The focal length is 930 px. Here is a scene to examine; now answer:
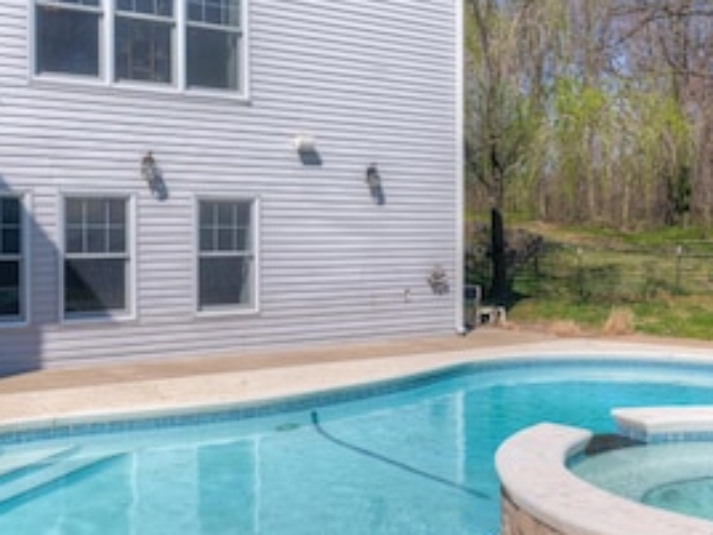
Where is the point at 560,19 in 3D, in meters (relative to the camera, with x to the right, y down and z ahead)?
(4.35, -5.28, 19.43)

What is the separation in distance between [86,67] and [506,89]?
737cm

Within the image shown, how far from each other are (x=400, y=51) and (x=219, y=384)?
18.4 feet

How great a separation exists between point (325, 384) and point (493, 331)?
16.5 ft

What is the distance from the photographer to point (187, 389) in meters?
8.54

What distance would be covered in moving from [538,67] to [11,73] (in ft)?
36.3

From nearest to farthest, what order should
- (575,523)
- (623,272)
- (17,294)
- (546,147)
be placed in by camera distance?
(575,523)
(17,294)
(623,272)
(546,147)

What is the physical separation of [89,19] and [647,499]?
25.4 ft

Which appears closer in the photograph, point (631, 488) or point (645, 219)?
point (631, 488)

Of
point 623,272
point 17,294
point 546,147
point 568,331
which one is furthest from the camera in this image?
point 546,147

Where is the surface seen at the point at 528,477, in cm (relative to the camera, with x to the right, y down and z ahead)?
(80, 97, 428)

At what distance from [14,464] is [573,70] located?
687 inches

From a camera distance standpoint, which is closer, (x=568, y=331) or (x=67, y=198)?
(x=67, y=198)

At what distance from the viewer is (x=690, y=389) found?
982 cm

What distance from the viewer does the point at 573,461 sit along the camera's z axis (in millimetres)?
5263

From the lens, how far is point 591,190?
2281cm

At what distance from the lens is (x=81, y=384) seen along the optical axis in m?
8.94

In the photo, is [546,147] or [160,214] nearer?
[160,214]

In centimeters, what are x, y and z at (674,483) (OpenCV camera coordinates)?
(188, 127, 541)

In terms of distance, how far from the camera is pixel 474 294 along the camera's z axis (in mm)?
13876

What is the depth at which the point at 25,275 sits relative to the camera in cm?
974

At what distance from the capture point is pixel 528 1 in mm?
18570

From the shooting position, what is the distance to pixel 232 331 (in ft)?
36.5
